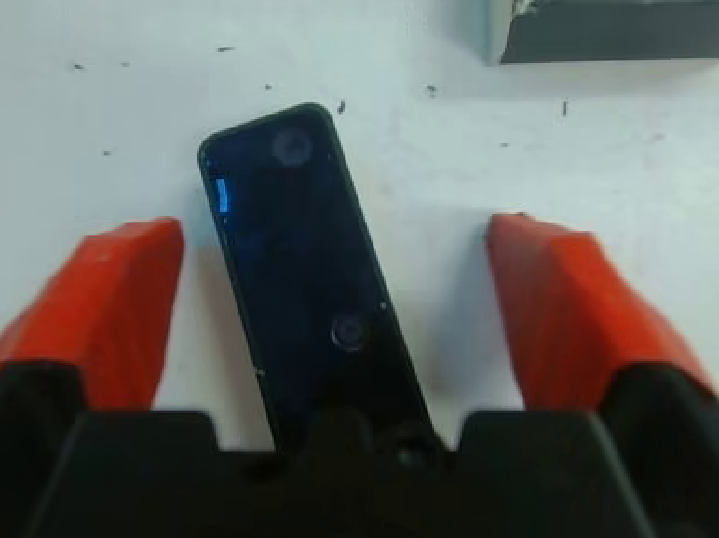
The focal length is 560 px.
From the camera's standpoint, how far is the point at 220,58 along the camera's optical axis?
12.6 cm

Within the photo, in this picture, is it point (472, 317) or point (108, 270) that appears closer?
point (108, 270)

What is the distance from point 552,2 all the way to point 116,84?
3.68 inches

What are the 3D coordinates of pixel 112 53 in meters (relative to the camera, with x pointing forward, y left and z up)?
(0.128, 0.057, 0.050)

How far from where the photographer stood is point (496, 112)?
0.121 meters

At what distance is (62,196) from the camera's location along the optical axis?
122 mm

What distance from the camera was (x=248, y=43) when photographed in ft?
0.414

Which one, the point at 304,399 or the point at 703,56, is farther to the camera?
the point at 703,56

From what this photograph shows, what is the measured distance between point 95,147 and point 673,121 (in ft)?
0.408

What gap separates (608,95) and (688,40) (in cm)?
1.7

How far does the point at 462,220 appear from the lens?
0.384 ft

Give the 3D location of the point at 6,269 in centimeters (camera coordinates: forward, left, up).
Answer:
(12.0, 7.9, 0.0)

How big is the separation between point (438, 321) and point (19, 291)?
0.091m

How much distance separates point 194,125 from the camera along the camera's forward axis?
0.405 ft

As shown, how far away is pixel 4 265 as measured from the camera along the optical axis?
0.394 ft

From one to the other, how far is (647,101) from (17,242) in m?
0.139

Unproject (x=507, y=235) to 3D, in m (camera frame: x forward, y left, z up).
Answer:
(0.107, -0.028, 0.006)

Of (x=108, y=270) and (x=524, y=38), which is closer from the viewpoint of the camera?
(x=108, y=270)

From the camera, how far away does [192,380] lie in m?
0.114

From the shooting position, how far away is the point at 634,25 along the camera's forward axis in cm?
10.8

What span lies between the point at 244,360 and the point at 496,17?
88mm
